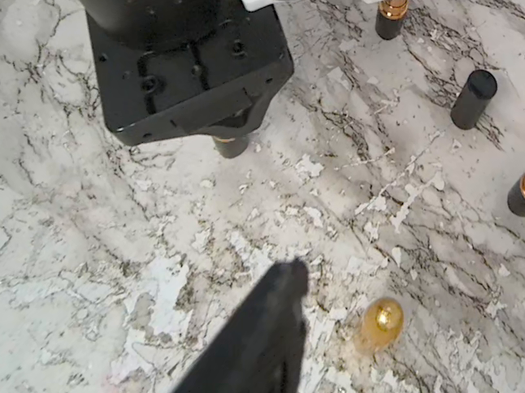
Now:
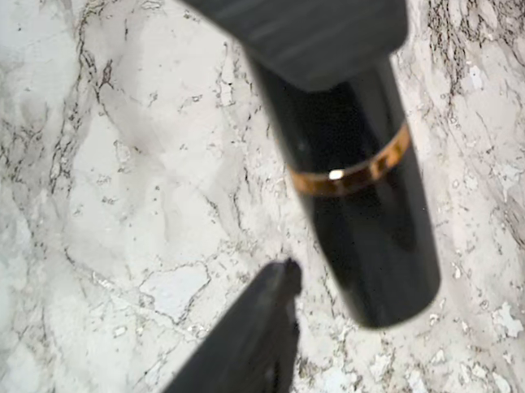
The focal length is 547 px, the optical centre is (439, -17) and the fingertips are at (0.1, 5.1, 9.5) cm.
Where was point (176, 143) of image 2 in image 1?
out of view
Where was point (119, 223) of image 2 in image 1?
out of view
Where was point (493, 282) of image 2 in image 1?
[291, 143]
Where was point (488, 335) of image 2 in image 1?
[295, 183]
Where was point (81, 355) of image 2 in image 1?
out of view
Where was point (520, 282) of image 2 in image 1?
[314, 135]
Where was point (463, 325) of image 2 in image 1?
[271, 183]
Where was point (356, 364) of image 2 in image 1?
[178, 247]
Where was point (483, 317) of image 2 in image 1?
[287, 171]
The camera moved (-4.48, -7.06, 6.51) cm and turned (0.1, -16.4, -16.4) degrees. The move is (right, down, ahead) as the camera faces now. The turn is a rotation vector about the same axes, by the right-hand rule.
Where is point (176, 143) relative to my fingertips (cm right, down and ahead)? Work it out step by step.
Match in image 1: out of view, so can't triangulate
Depth by eye ~ 30.3 cm
Right of the camera ~ -14.6 cm
Down from the camera ~ 8.3 cm
From the fingertips = (right, down, depth) - fingertips = (-14.6, 8.3, 30.3) - (0.1, 5.1, 9.5) = (-14.7, 3.2, 20.8) cm
Between the fingers? no
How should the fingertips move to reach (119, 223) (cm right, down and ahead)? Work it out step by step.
Match in image 1: out of view, so can't triangulate
Depth by eye ~ 28.0 cm
Right of the camera ~ -16.4 cm
Down from the camera ~ 11.5 cm
From the fingertips = (right, down, depth) - fingertips = (-16.4, 11.5, 28.0) - (0.1, 5.1, 9.5) = (-16.5, 6.4, 18.5) cm
Between the fingers? no
